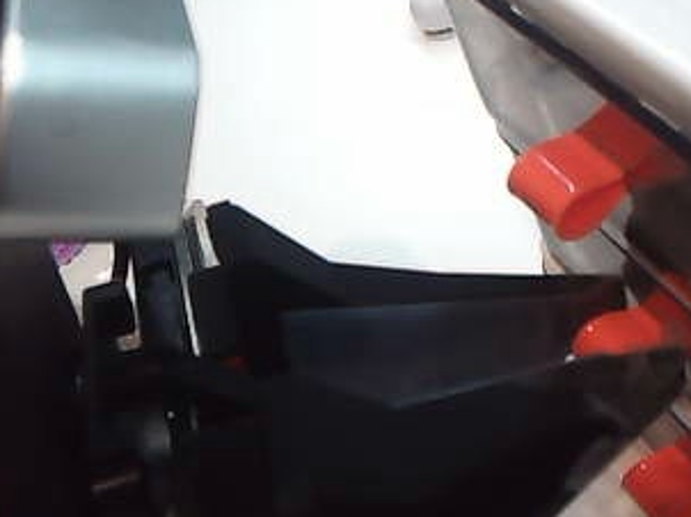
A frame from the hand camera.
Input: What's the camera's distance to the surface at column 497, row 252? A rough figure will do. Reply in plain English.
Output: The camera is separated from the surface at column 497, row 252 by 344 mm.
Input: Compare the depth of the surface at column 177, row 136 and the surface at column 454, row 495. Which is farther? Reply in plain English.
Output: Comparing the surface at column 454, row 495 and the surface at column 177, row 136, the more distant object is the surface at column 454, row 495.
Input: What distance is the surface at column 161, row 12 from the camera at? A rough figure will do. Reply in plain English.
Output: The scene depth at the surface at column 161, row 12 is 135 mm.
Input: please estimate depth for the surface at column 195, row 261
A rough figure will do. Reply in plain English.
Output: The depth of the surface at column 195, row 261 is 211 mm.
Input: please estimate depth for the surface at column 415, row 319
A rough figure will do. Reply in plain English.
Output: The range from the camera to the surface at column 415, row 319 is 202 mm.
